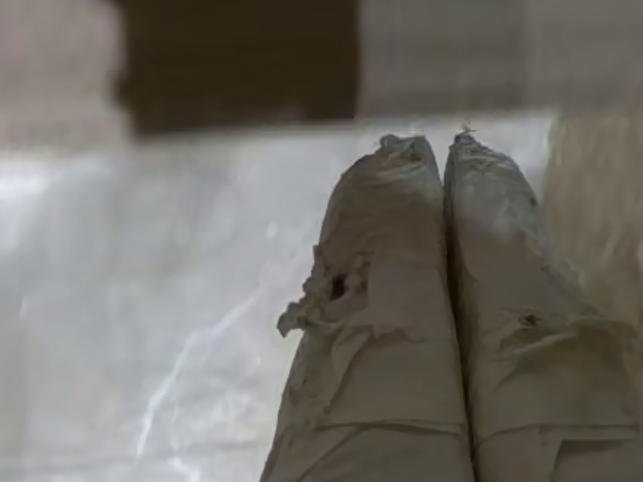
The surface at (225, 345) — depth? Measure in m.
0.742
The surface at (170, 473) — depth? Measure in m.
0.819
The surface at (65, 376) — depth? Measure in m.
0.726
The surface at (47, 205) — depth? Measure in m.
0.622
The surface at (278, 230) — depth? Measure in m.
0.670
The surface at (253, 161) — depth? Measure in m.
0.637
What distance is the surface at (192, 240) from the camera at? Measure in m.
0.661
